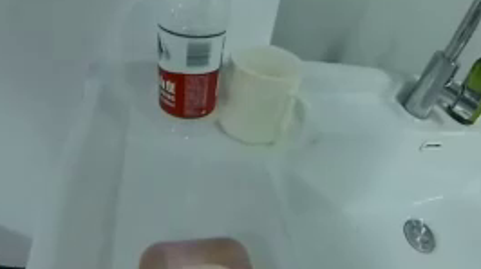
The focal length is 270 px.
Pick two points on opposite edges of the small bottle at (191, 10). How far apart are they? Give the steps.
Real span ≈ 6.0 cm
Edge pixels: (161, 7), (228, 15)
Span in pixels = √((228 - 161)² + (15 - 7)²) = 67 px
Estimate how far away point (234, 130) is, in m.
0.313
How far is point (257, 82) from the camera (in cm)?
27.0
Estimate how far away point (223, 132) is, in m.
0.323
